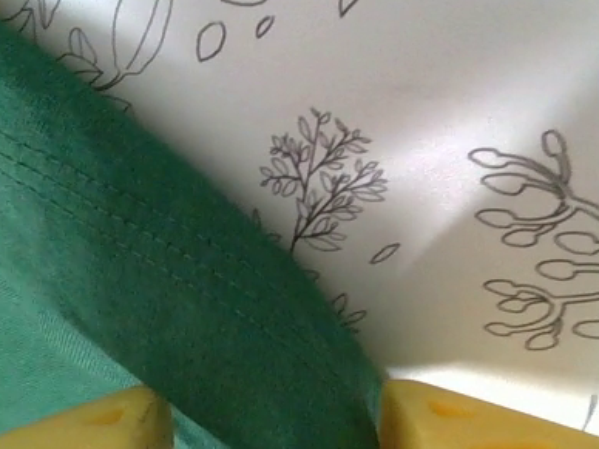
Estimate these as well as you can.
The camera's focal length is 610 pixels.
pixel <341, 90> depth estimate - 0.080 m
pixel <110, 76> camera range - 0.090 m
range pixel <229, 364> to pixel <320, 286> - 0.021 m
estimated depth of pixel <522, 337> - 0.092 m
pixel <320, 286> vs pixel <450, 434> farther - Pixel <320, 286>
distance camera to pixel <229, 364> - 0.086 m
